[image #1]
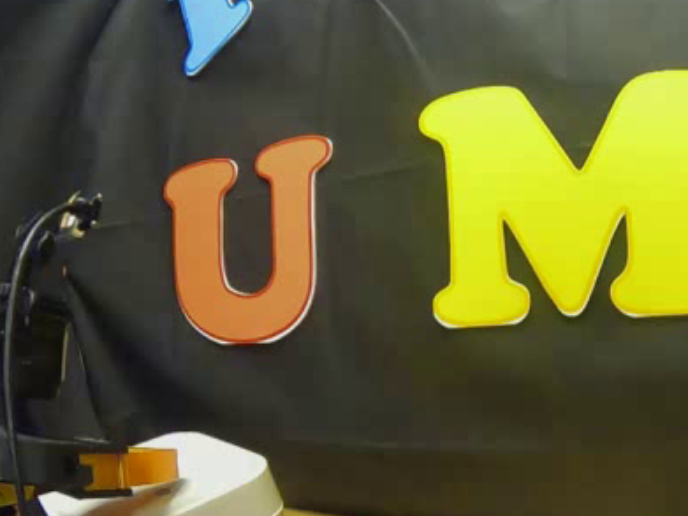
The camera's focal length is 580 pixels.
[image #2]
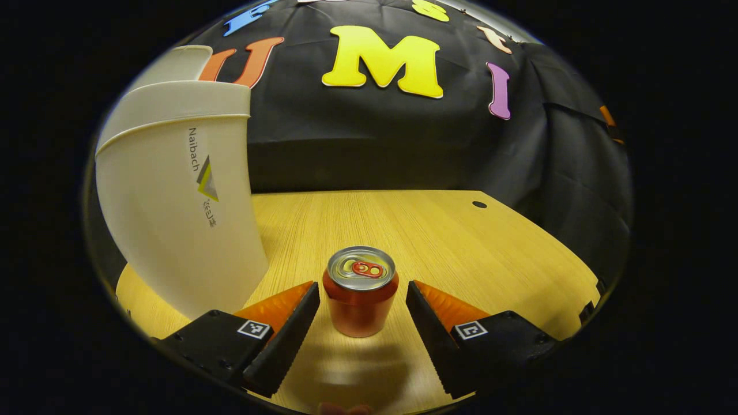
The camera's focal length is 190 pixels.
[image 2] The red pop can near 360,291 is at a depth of 115 mm.
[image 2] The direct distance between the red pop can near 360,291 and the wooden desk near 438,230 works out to 299 mm.
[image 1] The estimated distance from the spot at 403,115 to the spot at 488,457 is 498 mm.
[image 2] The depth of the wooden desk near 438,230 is 371 mm.
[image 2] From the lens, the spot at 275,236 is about 327 mm away.
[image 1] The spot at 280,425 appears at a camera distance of 785 mm.
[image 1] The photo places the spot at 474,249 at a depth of 637 mm.
